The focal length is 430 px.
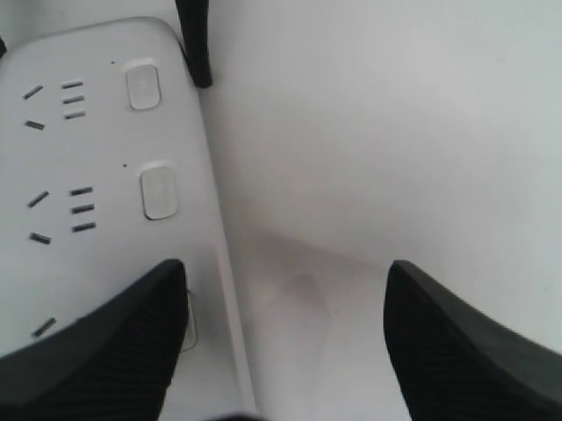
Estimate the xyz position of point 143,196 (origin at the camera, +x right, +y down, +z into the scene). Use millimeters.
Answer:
(-45, 2, 145)

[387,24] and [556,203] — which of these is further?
[387,24]

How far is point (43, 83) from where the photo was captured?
158 millimetres

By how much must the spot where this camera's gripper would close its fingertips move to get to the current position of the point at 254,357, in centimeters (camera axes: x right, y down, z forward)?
(-1.0, 2.3, 2.9)

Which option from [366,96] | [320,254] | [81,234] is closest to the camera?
[81,234]

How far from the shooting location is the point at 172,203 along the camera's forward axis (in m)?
0.145

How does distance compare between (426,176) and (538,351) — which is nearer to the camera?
(538,351)

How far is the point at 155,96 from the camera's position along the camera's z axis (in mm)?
157

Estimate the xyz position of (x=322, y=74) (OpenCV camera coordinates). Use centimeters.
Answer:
(1.8, -5.0, 18.5)

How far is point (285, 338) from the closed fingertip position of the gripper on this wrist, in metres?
0.036

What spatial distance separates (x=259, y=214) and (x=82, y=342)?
0.318ft

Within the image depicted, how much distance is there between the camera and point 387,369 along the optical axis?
147 mm

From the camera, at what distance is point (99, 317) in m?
0.084

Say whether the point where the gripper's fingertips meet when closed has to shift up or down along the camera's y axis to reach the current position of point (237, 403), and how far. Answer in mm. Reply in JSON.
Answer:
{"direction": "down", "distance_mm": 28}

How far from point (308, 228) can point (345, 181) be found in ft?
0.078

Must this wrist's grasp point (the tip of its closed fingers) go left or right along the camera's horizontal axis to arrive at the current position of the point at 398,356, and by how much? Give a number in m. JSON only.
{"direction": "right", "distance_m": 0.028}

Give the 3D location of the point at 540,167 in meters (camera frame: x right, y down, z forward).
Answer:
(0.100, -0.009, 0.168)

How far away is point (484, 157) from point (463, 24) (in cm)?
6.3

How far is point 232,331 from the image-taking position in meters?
0.135

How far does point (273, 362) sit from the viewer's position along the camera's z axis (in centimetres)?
14.9

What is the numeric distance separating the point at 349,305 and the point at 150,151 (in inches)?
3.47

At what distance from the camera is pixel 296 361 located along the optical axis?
14.9 centimetres

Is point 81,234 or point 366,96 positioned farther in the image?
point 366,96

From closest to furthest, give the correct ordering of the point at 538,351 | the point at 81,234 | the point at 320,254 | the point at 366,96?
the point at 538,351
the point at 81,234
the point at 320,254
the point at 366,96

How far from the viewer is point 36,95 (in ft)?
0.514

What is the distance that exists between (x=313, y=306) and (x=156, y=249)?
0.190ft

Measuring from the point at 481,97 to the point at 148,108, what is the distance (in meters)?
0.132
